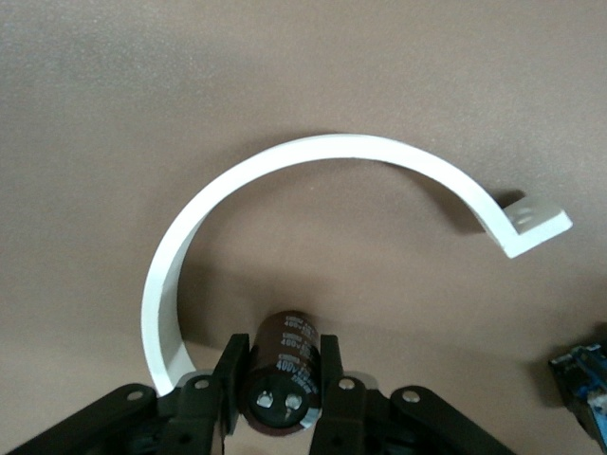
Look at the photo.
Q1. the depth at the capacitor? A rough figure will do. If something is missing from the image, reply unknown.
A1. approximately 13 cm

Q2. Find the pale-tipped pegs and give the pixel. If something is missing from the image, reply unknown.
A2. unknown

